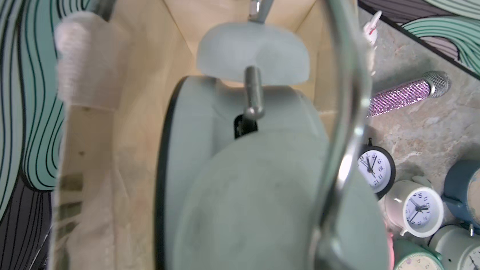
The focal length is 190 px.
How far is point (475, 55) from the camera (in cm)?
40.9
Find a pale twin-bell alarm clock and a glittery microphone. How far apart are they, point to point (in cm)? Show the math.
Pale twin-bell alarm clock: pixel (413, 204), depth ≈ 36.2 cm
Glittery microphone: pixel (433, 85), depth ≈ 36.0 cm
Offset in the image plane ≈ 21.3 cm
Depth offset = 36.2 - 36.0 = 0.2 cm
Straight-line distance = sqrt(offset in the image plane^2 + depth offset^2) = sqrt(21.3^2 + 0.2^2) = 21.3 cm
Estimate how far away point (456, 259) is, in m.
0.35
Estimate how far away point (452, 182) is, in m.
0.39
